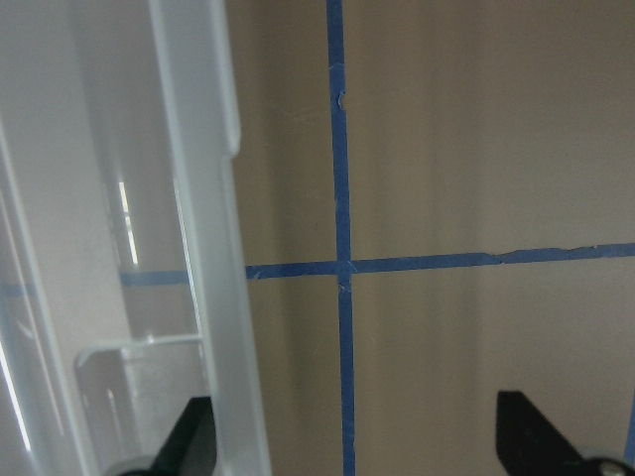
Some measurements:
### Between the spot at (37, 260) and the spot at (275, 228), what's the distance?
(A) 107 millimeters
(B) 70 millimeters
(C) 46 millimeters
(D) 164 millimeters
(D) 164 millimeters

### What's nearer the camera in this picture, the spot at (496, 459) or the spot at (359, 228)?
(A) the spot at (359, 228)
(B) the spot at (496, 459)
(A) the spot at (359, 228)

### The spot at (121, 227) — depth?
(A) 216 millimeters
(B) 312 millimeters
(B) 312 millimeters

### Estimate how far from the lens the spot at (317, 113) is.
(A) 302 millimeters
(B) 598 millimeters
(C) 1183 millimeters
(A) 302 millimeters

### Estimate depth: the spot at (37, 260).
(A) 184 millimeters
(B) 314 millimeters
(B) 314 millimeters

